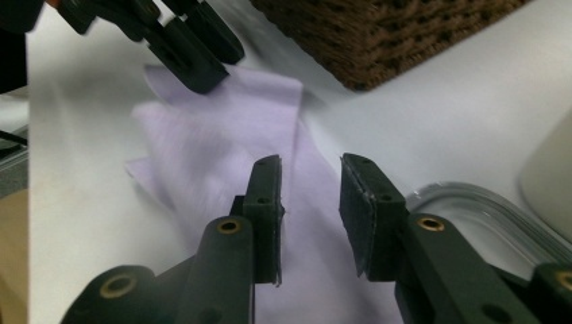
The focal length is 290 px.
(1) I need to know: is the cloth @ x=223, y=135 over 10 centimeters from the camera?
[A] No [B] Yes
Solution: [B] Yes
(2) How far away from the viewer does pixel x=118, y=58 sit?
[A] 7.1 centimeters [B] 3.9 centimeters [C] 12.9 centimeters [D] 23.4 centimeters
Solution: [D] 23.4 centimeters
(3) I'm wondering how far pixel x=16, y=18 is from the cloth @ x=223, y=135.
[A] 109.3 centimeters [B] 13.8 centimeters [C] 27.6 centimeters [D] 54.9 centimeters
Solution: [B] 13.8 centimeters
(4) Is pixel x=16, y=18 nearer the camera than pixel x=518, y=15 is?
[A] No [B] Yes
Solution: [B] Yes
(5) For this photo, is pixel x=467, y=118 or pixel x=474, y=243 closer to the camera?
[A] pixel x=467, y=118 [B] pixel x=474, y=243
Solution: [B] pixel x=474, y=243
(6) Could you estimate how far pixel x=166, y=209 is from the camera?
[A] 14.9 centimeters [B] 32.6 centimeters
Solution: [A] 14.9 centimeters
